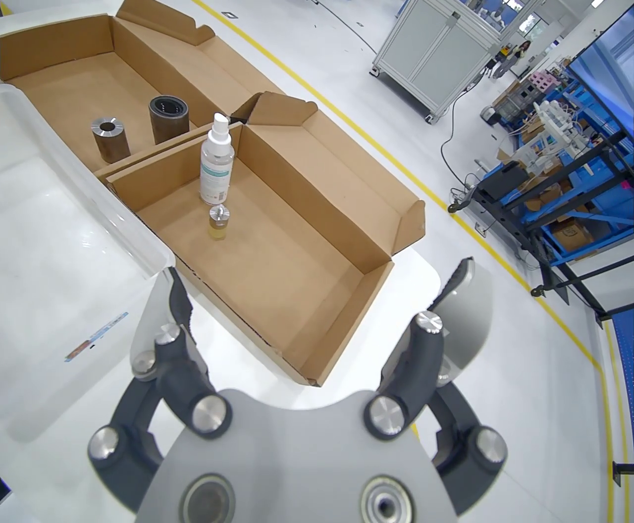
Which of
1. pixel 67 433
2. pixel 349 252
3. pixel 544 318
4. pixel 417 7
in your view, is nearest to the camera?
pixel 67 433

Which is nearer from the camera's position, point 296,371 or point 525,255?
point 296,371

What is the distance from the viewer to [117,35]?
0.39 metres

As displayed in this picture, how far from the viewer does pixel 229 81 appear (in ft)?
1.61

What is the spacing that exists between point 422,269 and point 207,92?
0.52m

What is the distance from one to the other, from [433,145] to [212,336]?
9.264 feet

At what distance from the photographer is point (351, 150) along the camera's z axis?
0.54 metres

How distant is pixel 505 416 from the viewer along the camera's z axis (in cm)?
120.4

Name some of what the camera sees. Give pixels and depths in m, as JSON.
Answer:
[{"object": "sleeve", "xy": [169, 119], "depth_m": 0.316}]

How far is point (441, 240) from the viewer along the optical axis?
166.0 cm

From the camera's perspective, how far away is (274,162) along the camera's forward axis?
1.267 ft

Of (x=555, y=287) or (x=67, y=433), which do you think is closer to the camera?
(x=67, y=433)

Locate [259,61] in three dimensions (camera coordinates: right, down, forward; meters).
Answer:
(-0.359, -1.485, 1.744)

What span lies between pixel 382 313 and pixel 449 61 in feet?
9.81

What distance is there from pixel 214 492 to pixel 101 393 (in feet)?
0.94

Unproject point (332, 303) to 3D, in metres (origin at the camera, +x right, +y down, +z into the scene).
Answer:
(0.040, 0.079, 0.375)

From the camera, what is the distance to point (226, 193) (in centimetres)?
35.7

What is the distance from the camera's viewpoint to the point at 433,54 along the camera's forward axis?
2213 millimetres
